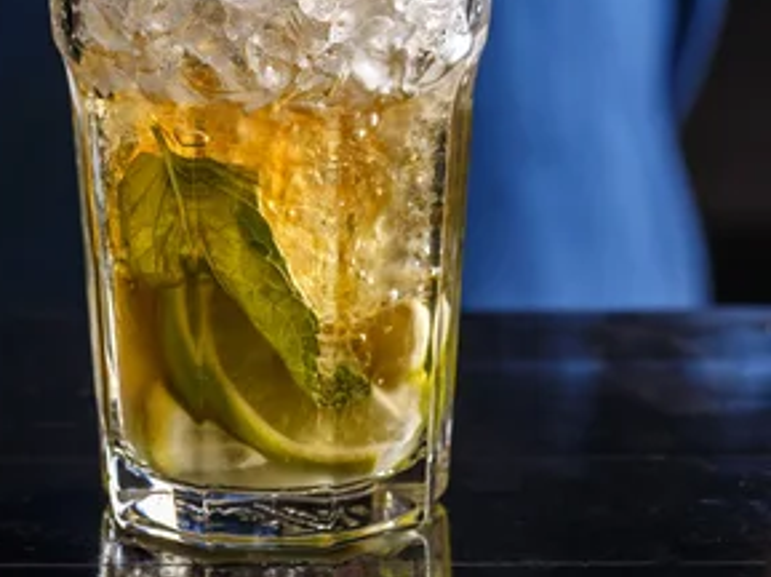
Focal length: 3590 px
Input: From this vantage point, how far off is the tall drinking glass? Roughly is fine. Reply in plain English.
Output: I'd estimate 628 mm.
Input: Give me the longest visible dimension of the green mint leaf seen at column 233, row 255. Roughly is fine. Reply in plain English.
Output: Around 57 mm, longest side.
